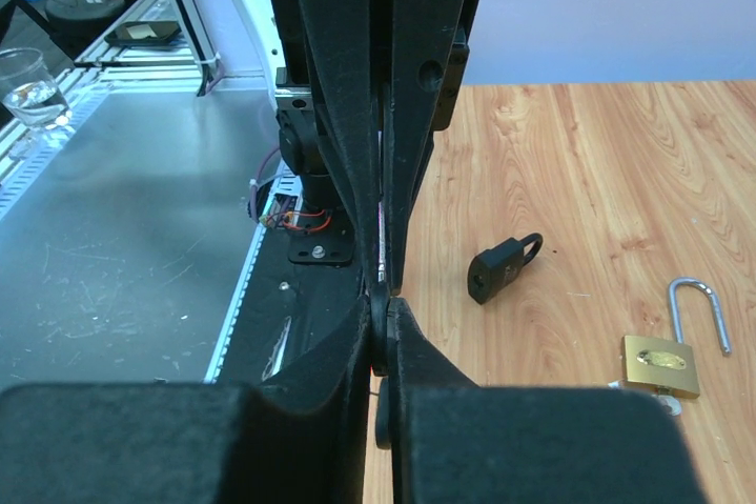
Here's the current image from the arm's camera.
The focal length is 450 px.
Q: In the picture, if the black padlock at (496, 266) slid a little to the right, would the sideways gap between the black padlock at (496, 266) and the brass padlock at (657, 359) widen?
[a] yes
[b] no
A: b
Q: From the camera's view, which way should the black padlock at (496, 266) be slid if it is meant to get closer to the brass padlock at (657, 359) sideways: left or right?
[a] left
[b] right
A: b
